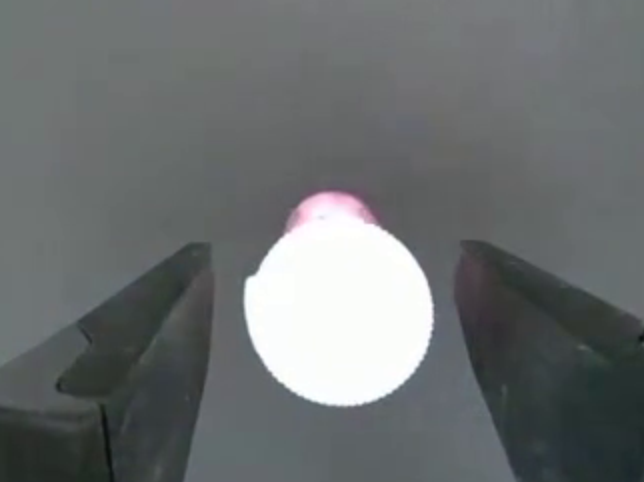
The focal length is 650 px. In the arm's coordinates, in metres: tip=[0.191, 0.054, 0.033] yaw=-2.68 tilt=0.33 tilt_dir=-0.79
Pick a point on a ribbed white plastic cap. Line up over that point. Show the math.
Ribbed white plastic cap: pixel (339, 315)
Spot straight below the gripper: (333, 264)
Error right in the picture: about 0.000 m
Error up in the picture: about -0.004 m
Picture right, in the arm's axes = (cos(yaw), sin(yaw)) = (cos(-2.68), sin(-2.68)) = (-0.895, -0.445)
Picture up, in the arm's axes = (-sin(yaw), cos(yaw)) = (0.445, -0.895)
Move = error right * picture right + error up * picture up = 0.000 * (-0.895, -0.445) + (-0.004) * (0.445, -0.895) = (-0.002, 0.004) m
New position = tip + move = (0.191, 0.054) + (-0.002, 0.004) = (0.189, 0.058) m
Distance to move = sqrt((-0.002)^2 + 0.004^2) = 0.004 m
Lined up before moving (within 0.02 m)? 0.004 < 0.02, so yes
